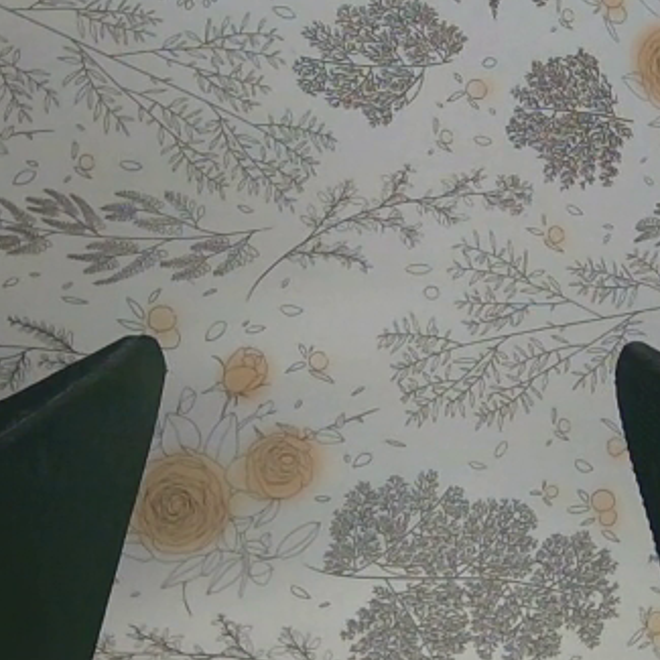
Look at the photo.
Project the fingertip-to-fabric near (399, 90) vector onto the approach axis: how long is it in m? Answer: 0.191 meters
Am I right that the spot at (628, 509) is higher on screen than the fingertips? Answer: no
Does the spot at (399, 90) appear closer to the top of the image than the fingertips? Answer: yes
